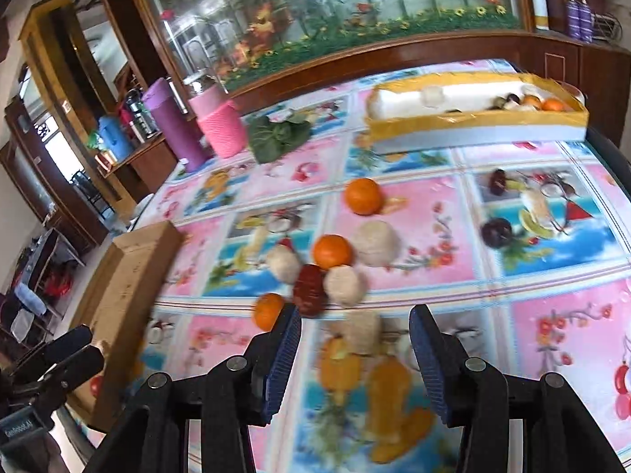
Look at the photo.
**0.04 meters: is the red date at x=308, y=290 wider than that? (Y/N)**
N

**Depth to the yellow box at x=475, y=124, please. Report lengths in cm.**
27.5 centimeters

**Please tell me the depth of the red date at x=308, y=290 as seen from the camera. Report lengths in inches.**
8.1 inches

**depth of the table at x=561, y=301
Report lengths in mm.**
156 millimeters

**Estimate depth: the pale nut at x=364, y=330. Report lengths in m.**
0.172 meters

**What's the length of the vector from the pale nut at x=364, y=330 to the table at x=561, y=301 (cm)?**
14.5 centimeters

